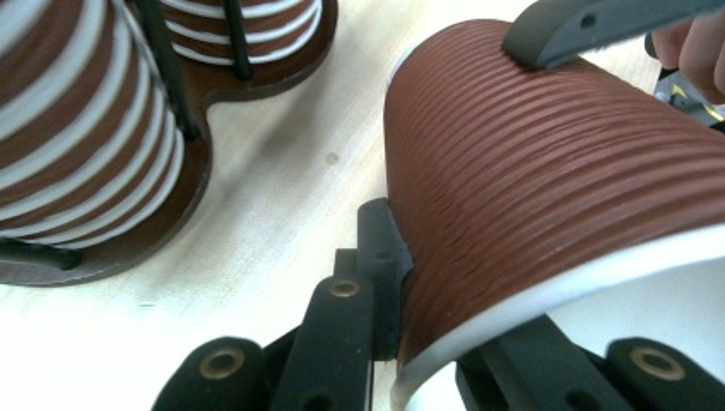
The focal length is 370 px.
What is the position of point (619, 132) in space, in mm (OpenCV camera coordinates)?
(47, -13, 68)

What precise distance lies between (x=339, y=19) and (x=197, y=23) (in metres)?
0.086

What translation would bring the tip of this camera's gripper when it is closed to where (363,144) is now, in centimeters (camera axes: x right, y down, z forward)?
(-0.9, -3.8, 7.2)

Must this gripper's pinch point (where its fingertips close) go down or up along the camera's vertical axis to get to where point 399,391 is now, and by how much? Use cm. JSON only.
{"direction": "down", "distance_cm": 3.0}

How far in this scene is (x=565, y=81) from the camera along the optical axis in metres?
0.084

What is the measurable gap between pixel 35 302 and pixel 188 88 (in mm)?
102

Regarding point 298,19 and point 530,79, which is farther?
point 298,19

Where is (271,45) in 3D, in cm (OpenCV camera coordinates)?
(-4.1, -7.1, 16.4)

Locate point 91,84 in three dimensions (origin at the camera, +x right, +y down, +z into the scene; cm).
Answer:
(-6.4, -2.9, 8.7)

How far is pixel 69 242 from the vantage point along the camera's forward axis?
0.419ft

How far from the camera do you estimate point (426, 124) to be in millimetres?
99

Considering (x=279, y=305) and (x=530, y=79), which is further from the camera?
(x=279, y=305)

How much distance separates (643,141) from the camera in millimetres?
65

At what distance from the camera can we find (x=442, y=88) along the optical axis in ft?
0.330

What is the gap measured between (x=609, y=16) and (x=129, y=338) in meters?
0.186

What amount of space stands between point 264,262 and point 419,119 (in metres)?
0.094

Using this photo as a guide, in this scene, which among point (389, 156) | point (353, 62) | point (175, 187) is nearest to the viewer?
point (389, 156)

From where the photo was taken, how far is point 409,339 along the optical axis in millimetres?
76

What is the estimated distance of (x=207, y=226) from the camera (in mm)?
159

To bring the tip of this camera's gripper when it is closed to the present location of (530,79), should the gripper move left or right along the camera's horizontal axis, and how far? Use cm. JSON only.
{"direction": "right", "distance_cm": 3.0}

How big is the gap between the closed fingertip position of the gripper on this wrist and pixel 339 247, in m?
0.059

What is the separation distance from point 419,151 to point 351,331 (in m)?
0.053

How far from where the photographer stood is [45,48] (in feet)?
0.237

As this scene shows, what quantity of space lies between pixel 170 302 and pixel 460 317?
0.414 feet

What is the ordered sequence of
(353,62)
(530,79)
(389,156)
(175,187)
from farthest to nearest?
(353,62) > (175,187) > (389,156) > (530,79)

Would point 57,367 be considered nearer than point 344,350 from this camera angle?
No

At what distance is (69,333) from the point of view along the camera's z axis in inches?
5.41
